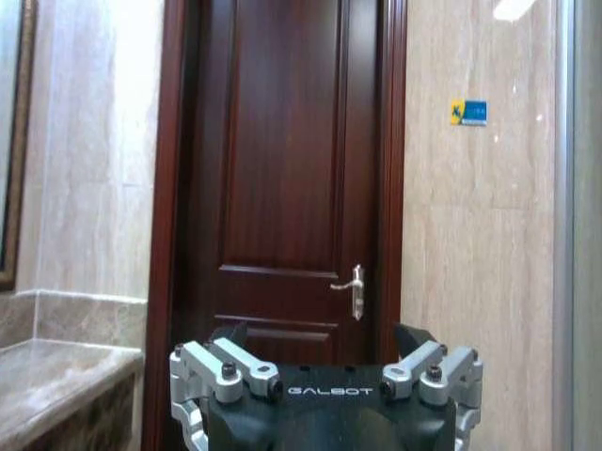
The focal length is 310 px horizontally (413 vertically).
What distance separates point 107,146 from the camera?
1.018 metres

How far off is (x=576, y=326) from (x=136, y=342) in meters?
1.351

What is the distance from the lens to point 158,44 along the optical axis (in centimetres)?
103.0

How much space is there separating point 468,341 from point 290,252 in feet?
2.024

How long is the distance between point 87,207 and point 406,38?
1.140m

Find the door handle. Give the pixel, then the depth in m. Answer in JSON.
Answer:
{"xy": [352, 286], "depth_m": 1.070}

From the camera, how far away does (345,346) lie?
3.515ft

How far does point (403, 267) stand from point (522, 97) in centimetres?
58.6

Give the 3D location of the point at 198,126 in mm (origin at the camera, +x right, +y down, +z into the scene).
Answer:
(-385, -276, 1111)

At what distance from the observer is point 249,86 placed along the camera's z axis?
3.671 feet

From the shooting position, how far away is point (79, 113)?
1.021 metres

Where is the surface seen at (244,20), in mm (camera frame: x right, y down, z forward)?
(-222, -576, 1130)

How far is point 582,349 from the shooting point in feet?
2.928

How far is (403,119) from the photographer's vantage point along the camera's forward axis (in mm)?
999

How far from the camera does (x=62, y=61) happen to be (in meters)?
1.029
